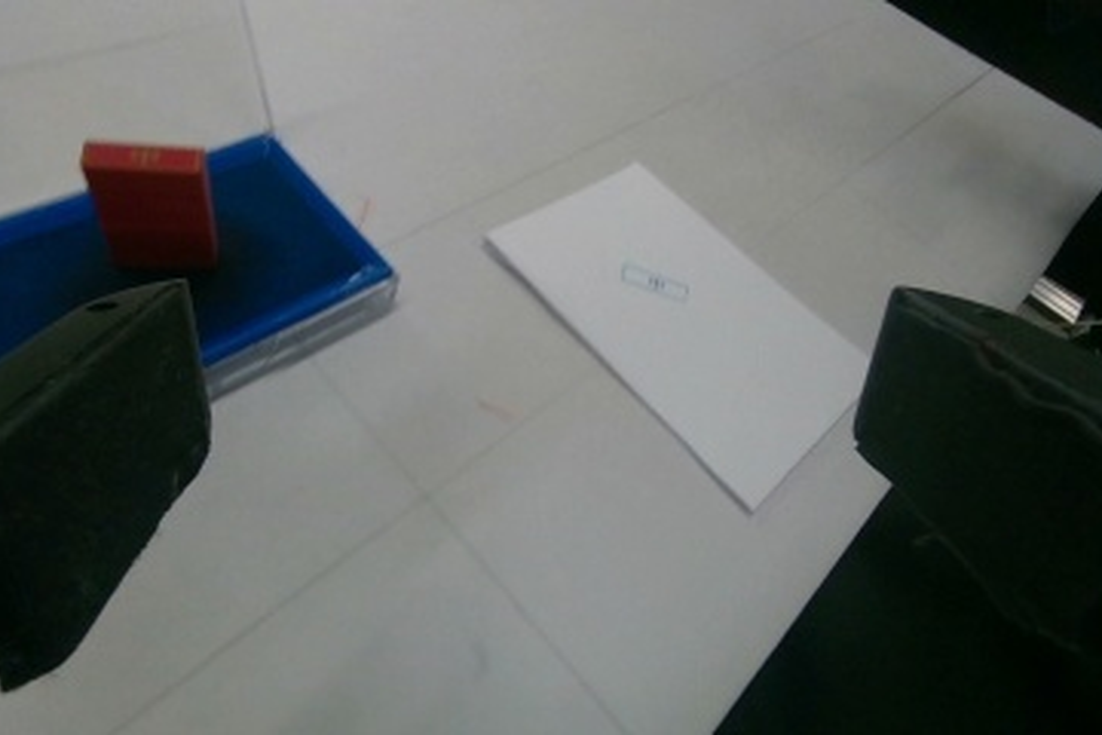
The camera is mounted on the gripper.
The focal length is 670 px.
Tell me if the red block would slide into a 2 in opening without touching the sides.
yes
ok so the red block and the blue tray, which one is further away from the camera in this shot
The blue tray, it's more distant.
